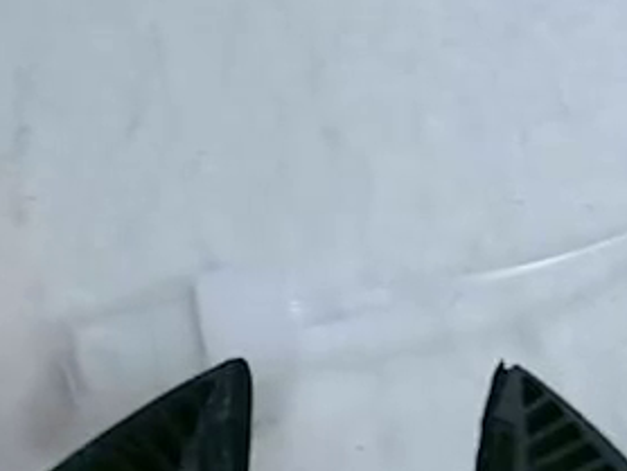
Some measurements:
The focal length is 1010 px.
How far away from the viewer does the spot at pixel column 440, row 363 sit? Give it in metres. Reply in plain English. Seen from the camera, the spot at pixel column 440, row 363 lies at a depth of 0.206 m.
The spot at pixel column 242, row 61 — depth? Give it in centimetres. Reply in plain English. Relative to the camera, the spot at pixel column 242, row 61 sits at a depth of 24.3 cm.
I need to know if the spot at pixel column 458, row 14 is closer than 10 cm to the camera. No.
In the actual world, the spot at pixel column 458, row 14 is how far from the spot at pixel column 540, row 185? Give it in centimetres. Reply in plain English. A straight line from the spot at pixel column 458, row 14 to the spot at pixel column 540, row 185 would be 5.2 cm long.
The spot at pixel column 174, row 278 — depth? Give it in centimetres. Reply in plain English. The distance between the lens and the spot at pixel column 174, row 278 is 21.4 cm.
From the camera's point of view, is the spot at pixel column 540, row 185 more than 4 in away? Yes.
